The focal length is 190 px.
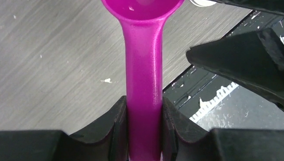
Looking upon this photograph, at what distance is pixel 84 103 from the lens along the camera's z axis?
390 millimetres

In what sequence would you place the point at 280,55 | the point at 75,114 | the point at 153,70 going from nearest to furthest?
the point at 153,70 → the point at 280,55 → the point at 75,114

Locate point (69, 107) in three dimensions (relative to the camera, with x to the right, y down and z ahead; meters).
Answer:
(-0.148, 0.056, 0.386)

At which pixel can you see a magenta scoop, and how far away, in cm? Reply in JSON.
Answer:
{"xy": [143, 57], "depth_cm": 11.0}

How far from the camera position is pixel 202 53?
0.526ft

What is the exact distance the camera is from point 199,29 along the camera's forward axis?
15.15 inches

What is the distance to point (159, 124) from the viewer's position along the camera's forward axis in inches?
4.69

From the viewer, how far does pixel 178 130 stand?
0.079 meters

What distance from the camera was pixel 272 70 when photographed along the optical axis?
13.8cm

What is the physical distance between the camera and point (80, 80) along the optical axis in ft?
1.217

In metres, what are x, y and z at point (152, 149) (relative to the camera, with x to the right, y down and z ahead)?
(0.007, 0.044, 0.121)

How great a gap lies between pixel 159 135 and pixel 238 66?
84 millimetres

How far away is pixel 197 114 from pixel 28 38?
1.283 ft

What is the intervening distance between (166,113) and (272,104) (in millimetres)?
521

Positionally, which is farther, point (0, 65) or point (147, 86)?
point (0, 65)

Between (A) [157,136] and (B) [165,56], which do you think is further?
(B) [165,56]

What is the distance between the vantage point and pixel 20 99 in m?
0.359

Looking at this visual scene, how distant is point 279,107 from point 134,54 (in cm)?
12.1
